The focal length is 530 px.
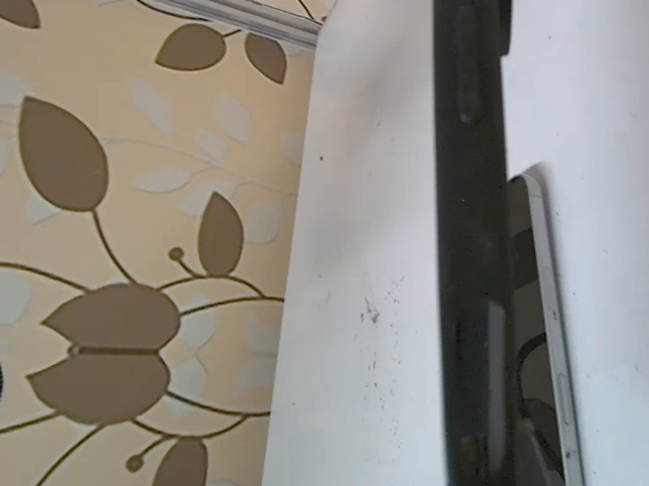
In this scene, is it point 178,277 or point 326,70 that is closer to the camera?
point 326,70

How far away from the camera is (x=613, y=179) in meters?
0.189

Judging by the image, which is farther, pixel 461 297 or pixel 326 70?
pixel 326 70

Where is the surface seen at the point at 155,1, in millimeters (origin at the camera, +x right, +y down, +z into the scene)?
(-238, -340, 869)

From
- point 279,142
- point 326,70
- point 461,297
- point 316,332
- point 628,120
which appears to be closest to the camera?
point 461,297

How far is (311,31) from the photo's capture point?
899 mm

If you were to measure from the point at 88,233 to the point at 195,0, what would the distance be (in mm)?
346

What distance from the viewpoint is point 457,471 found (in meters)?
0.072

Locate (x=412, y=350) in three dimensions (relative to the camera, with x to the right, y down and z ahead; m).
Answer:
(0.059, 0.065, 0.357)

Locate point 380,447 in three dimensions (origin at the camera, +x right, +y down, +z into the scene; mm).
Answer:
(42, 128, 387)

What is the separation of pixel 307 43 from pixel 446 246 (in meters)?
0.900

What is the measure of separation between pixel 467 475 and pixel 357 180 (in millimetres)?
464

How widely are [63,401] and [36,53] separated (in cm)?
41.3

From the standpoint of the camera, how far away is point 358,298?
47.7 centimetres

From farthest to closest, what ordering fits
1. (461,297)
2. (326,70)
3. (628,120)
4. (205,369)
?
1. (205,369)
2. (326,70)
3. (628,120)
4. (461,297)

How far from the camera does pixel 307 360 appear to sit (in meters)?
0.608

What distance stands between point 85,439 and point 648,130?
29.03 inches

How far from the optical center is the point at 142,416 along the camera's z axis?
0.781 m

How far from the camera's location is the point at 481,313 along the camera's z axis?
2.68 inches

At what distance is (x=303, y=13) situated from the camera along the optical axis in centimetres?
88.1

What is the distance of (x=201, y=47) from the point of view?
2.888 ft

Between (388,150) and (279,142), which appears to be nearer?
(388,150)

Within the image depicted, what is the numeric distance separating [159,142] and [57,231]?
0.155 metres
